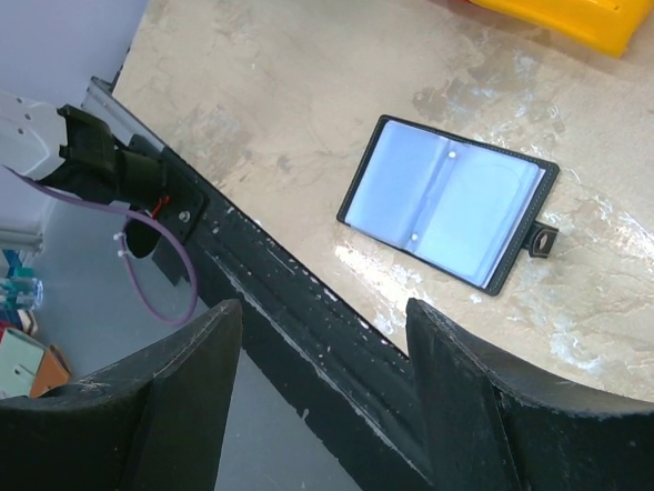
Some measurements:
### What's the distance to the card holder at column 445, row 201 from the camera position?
0.345 m

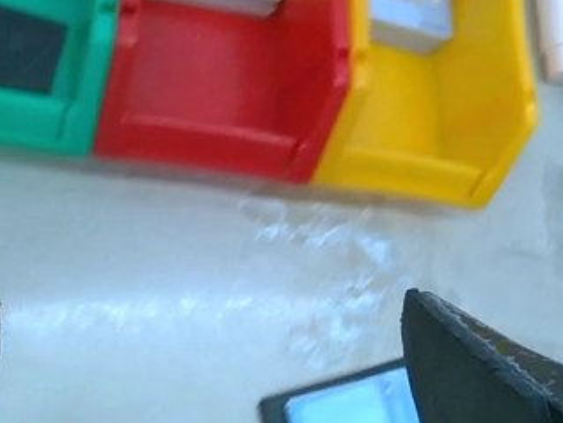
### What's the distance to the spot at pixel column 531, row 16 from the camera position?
0.525 m

